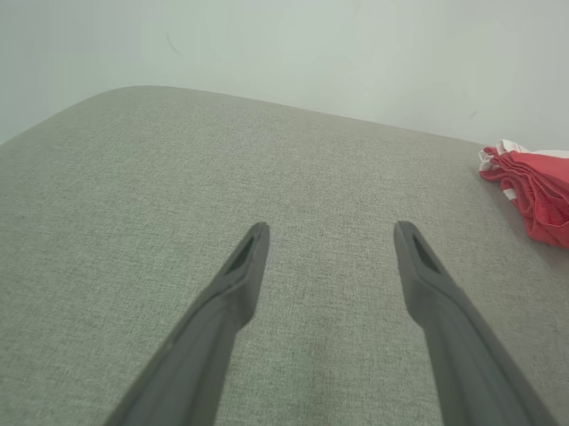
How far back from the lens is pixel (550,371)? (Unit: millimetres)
167 mm.
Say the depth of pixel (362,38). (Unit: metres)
0.542 m.
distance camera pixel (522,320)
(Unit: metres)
0.190 m.
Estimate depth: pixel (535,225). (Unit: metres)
0.234 m.
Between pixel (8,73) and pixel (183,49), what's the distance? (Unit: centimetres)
38.5 cm.
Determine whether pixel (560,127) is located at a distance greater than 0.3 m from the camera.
Yes.
